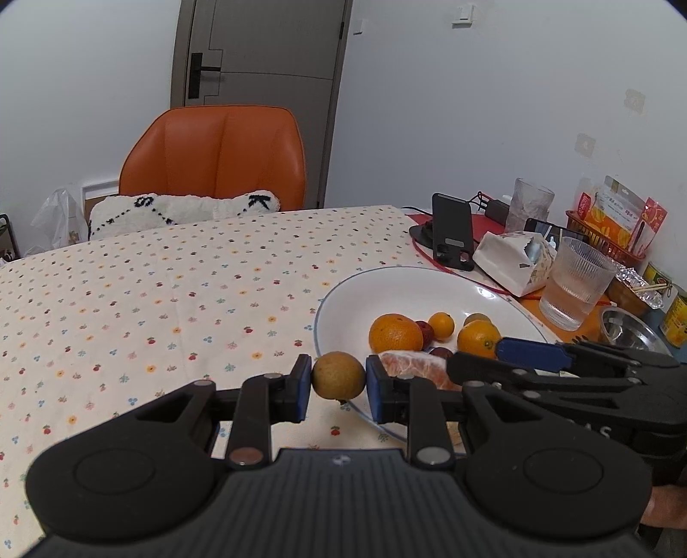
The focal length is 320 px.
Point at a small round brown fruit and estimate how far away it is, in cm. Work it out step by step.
Pixel: (337, 372)
Edge pixels: (338, 351), (338, 400)
Apparent size = 400 - 351 = 49 px
Physical size ≈ 2.3 cm
Depth = focal length × physical size / apparent size = 320 × 2.3 / 49 = 15.0 cm
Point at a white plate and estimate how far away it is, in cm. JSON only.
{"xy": [416, 293], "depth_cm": 30.8}
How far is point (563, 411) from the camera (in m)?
0.090
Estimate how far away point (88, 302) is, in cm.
25.8
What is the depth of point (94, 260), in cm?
32.1
